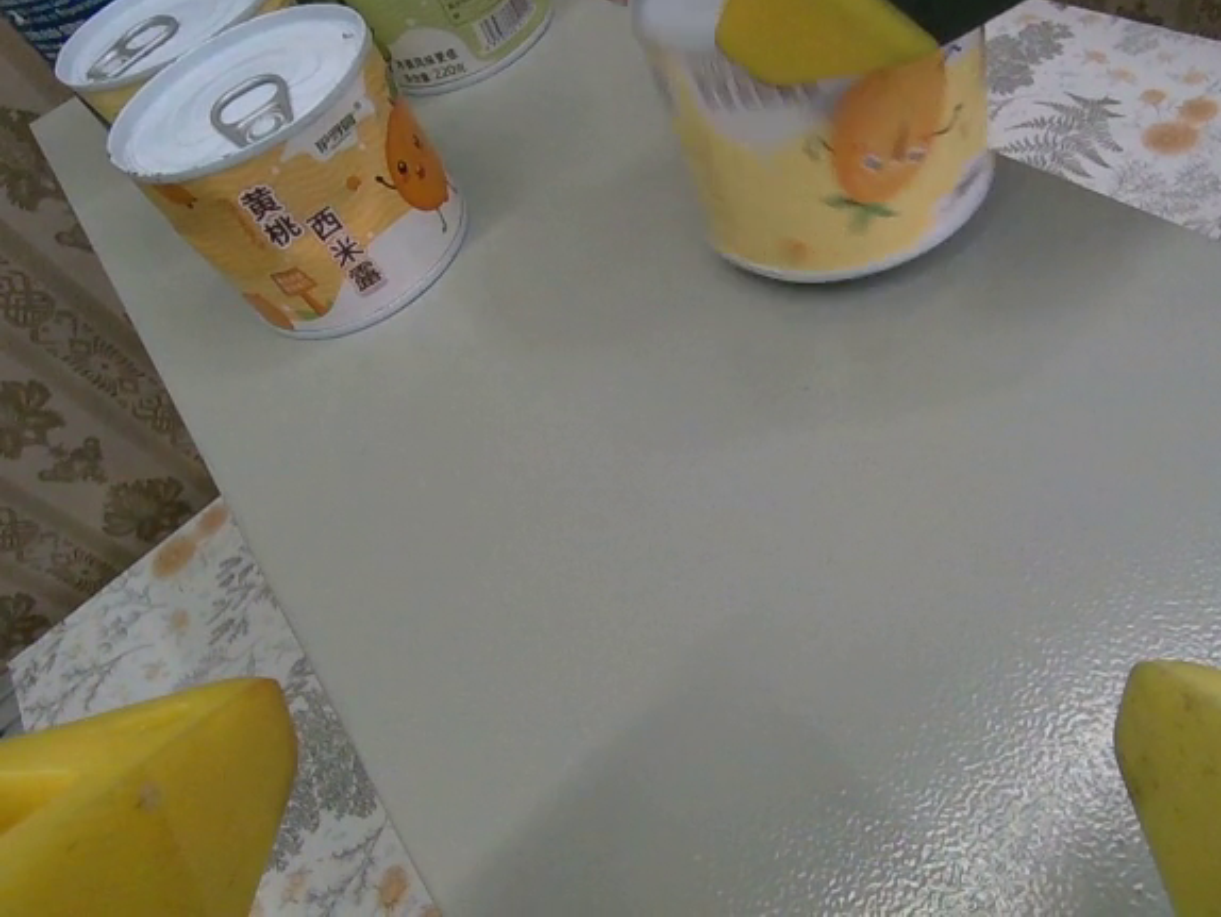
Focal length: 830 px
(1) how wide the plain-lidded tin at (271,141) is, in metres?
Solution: Around 0.069 metres
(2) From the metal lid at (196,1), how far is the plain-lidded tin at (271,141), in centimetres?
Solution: Around 11.4 centimetres
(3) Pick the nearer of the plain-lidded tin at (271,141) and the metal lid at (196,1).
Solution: The plain-lidded tin
